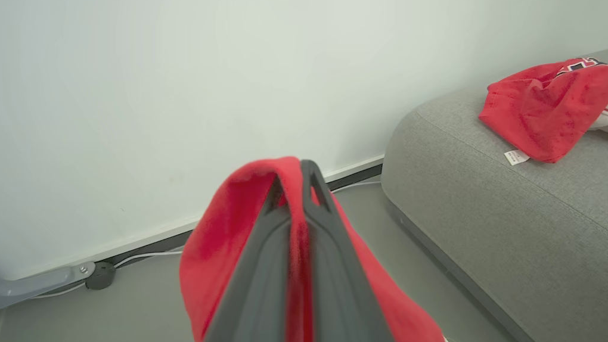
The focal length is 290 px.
<question>Quick one: depth of the surface at 501,53?</question>
<answer>Roughly 820 mm</answer>
<question>Given the surface at 67,295 and the surface at 568,260, return the one closer to the camera.</question>
<answer>The surface at 568,260</answer>
<question>Estimate the distance from the camera to the surface at 181,159.</question>
<answer>Roughly 563 mm</answer>
<question>depth of the surface at 516,174</question>
<answer>Roughly 418 mm</answer>
<question>Need depth of the surface at 234,96 from the camera.</question>
<answer>Roughly 539 mm</answer>
